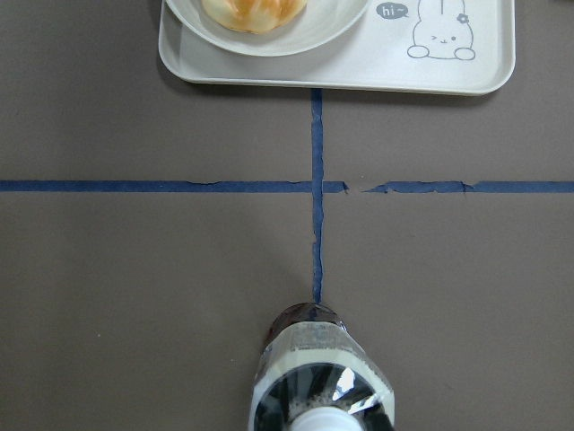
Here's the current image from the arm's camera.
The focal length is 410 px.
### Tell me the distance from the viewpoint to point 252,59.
Roughly 36.7 centimeters from the viewpoint.

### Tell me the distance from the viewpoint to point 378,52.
Roughly 37.0 centimeters from the viewpoint.

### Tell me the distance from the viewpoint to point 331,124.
Roughly 36.5 centimeters from the viewpoint.

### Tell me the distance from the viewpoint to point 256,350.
Roughly 34.5 centimeters from the viewpoint.

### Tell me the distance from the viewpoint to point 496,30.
Roughly 37.1 centimeters from the viewpoint.

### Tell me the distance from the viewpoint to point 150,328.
Roughly 34.8 centimeters from the viewpoint.

